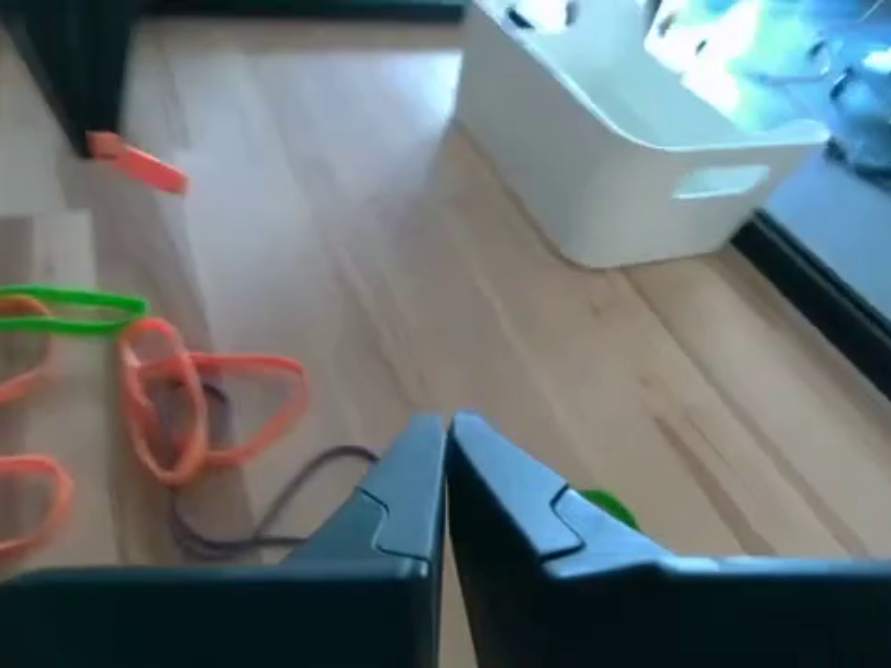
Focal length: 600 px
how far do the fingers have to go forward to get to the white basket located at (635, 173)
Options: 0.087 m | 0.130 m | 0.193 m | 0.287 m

0.193 m

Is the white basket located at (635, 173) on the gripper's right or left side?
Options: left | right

right

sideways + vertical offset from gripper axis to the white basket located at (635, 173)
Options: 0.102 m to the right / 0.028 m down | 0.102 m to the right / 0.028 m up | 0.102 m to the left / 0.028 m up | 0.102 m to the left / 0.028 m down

0.102 m to the right / 0.028 m up

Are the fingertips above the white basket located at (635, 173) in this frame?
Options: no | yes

no

